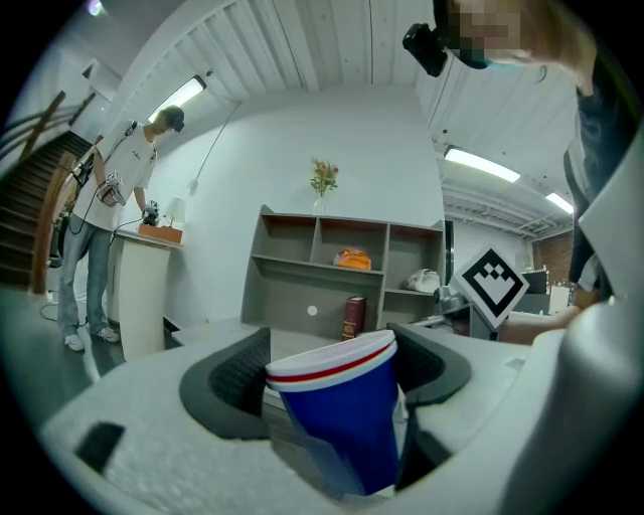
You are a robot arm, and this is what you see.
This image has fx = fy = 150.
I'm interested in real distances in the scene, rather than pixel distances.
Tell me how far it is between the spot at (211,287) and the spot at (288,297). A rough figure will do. About 23 inches, straight-line.
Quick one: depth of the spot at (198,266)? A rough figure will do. Depth: 37 inches.
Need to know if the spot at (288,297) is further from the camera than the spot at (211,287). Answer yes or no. no
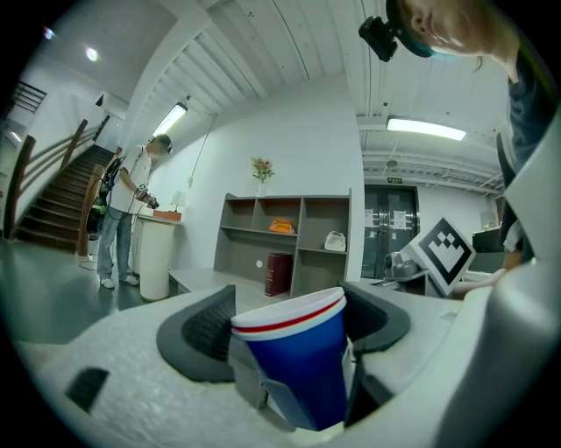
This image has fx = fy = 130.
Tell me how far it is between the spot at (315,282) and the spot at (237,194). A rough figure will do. About 36 inches, straight-line.
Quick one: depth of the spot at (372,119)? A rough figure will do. Depth: 55 inches.
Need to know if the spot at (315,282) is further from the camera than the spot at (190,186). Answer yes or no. no
